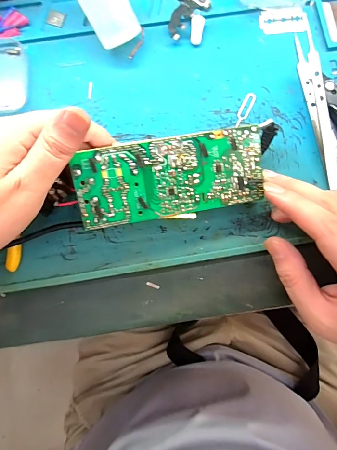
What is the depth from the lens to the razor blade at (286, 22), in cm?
28.2
